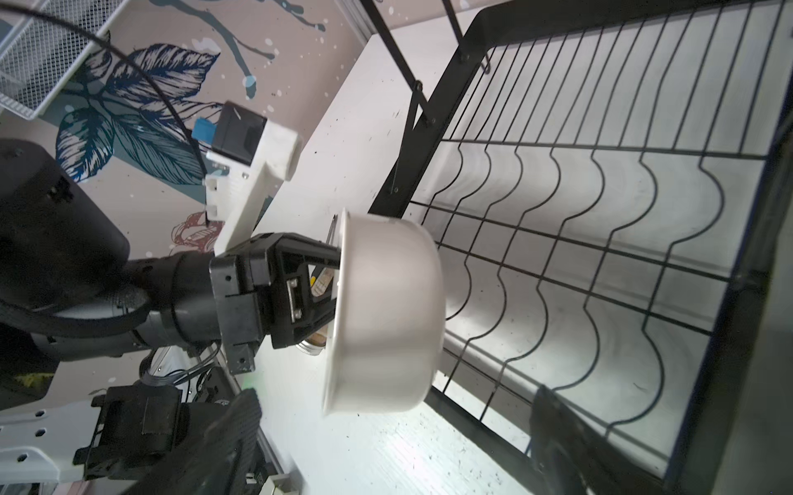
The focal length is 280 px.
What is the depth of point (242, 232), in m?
0.178
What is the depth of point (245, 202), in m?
0.170
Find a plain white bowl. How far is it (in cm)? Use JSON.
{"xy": [386, 335], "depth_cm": 12.0}
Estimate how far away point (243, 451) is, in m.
0.085
